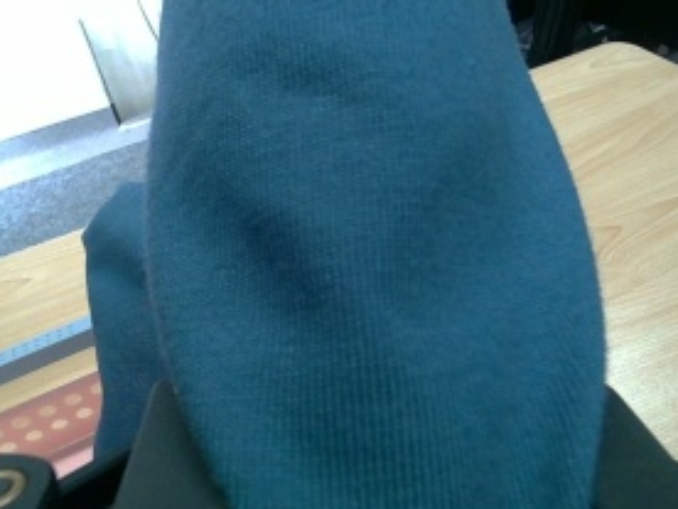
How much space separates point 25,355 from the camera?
0.865ft

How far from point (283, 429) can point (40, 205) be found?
1.673 m

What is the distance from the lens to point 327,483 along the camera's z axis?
58 millimetres

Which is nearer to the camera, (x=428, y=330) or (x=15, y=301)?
(x=428, y=330)

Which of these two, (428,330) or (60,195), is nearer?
(428,330)

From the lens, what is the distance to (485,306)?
0.064 meters

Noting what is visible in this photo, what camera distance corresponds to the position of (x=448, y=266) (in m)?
0.064

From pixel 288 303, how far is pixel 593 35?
1868mm

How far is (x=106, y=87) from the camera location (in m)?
1.816

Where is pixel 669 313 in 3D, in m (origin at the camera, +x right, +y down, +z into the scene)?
(0.216, 0.039, 0.361)

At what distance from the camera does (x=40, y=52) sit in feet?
4.918

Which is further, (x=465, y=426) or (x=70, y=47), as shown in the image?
(x=70, y=47)

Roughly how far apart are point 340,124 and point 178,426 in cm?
4.5

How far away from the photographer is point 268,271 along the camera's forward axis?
0.064m

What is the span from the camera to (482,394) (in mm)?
61

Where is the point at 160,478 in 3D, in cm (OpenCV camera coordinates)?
(-2.1, 2.7, 6.2)

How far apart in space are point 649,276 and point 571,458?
1.217 feet

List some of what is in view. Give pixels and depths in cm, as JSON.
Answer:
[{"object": "cloth", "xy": [364, 259], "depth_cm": 6.1}]
